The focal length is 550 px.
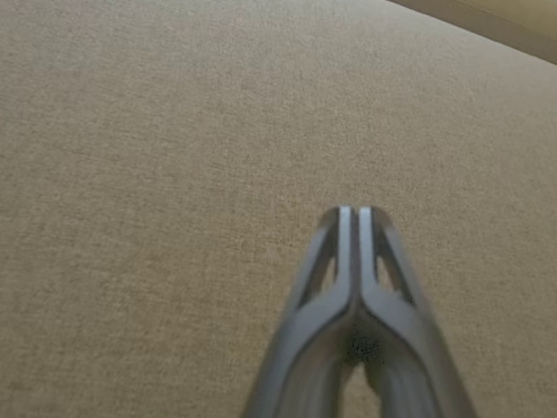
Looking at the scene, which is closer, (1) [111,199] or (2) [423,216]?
(1) [111,199]

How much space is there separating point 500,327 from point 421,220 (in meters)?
0.06

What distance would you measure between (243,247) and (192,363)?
4.6 centimetres

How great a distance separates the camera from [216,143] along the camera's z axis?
0.782ft

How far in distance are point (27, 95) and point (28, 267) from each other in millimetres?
81

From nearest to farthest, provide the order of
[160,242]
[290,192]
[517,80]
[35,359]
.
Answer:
[35,359] → [160,242] → [290,192] → [517,80]

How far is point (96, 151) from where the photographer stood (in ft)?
0.71

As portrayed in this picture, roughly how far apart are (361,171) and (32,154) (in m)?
0.13

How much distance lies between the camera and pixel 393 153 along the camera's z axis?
0.883 feet

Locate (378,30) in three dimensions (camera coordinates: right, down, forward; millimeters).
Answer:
(68, -122, 366)

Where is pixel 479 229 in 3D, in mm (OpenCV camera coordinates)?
(94, 10, 253)

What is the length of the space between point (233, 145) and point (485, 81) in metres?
0.21

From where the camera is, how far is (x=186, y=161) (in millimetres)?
227

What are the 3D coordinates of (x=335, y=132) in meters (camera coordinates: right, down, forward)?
(0.028, -0.037, 0.266)

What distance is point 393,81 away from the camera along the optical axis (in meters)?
0.32

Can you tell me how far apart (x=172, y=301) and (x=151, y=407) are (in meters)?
0.03

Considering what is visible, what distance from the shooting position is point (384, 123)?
0.28m

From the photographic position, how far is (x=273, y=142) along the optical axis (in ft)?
0.82

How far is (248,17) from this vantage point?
1.045ft

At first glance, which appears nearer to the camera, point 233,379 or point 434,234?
point 233,379

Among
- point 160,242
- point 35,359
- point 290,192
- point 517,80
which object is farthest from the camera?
point 517,80

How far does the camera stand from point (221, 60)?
279 mm

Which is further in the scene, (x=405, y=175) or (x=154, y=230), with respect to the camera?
(x=405, y=175)
